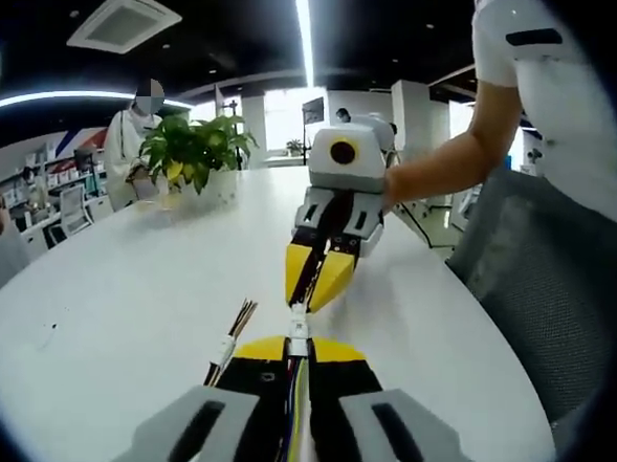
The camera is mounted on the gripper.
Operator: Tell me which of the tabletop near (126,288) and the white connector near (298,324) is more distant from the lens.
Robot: Depth comparison of the tabletop near (126,288) and the white connector near (298,324): the farther is the tabletop.
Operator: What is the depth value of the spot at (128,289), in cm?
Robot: In this image, the depth of the spot at (128,289) is roughly 24.8cm.
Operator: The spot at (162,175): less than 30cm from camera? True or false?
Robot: false
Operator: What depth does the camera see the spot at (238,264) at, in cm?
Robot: Along the camera's viewing axis, the spot at (238,264) is 32.7cm out.
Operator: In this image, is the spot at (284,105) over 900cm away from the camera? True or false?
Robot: false
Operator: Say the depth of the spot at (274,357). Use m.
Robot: Relative to the camera, the spot at (274,357) sits at a depth of 0.084m.
